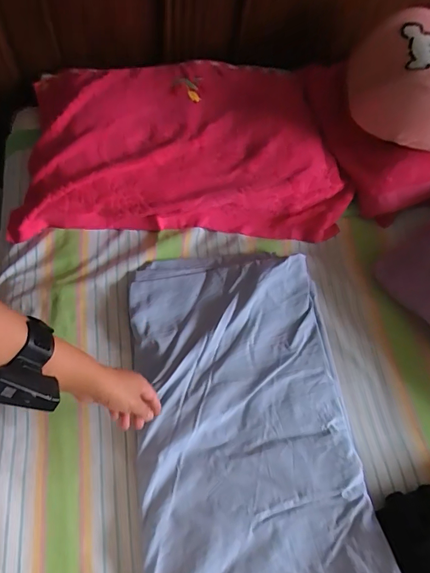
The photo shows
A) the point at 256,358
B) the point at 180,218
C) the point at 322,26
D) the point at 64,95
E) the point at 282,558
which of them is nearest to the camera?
the point at 282,558

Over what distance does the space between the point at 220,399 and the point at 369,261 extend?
41.1 centimetres

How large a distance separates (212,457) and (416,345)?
42.2 cm

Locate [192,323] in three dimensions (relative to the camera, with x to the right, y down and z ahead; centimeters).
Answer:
(-4.2, 6.5, 69.1)

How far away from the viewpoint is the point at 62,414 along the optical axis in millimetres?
605

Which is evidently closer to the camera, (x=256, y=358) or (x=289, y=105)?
(x=256, y=358)

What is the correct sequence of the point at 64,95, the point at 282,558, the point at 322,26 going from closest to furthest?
the point at 282,558, the point at 64,95, the point at 322,26

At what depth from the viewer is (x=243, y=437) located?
62.5 centimetres

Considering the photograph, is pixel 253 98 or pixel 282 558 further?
pixel 253 98

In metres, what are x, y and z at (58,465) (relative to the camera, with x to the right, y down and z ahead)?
(-0.251, 0.287, 0.599)

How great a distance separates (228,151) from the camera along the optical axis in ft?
2.791

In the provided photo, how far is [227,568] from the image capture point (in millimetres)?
535

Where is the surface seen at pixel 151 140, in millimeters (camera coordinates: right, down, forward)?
(-133, -293, 815)

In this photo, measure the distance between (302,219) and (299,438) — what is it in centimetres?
42.1

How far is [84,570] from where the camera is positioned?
546 mm

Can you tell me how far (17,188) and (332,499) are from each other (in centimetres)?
83.4

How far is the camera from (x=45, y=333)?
40.9 centimetres

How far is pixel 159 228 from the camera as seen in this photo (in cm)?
79.2

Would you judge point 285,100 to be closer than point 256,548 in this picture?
No

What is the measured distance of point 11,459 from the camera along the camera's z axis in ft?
1.929

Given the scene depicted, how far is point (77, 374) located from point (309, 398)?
1.257 ft

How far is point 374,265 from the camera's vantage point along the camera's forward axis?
81.5 centimetres

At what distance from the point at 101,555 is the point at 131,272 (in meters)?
0.461
